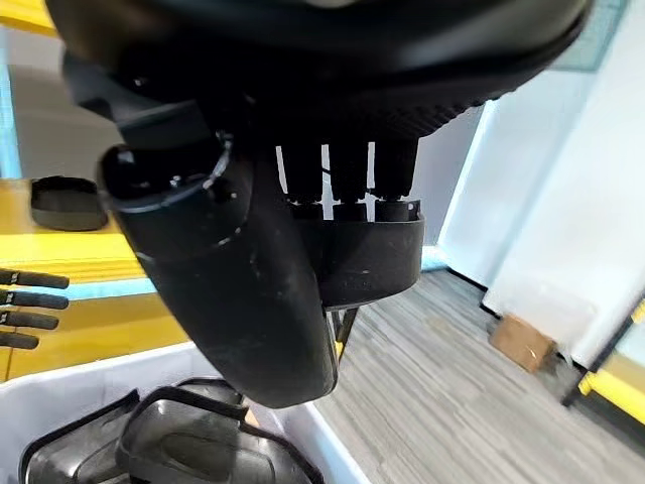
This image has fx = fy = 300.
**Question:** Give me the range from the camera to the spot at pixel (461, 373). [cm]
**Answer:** 149.8 centimeters

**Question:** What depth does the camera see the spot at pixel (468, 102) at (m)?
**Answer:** 0.061 meters

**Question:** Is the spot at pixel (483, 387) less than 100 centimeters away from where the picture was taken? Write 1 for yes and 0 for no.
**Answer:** 0

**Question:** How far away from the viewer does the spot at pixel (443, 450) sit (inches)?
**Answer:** 43.5 inches

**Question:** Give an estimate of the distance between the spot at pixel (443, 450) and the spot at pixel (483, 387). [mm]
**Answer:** 471 millimeters

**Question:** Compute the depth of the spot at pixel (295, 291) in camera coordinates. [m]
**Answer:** 0.070 meters

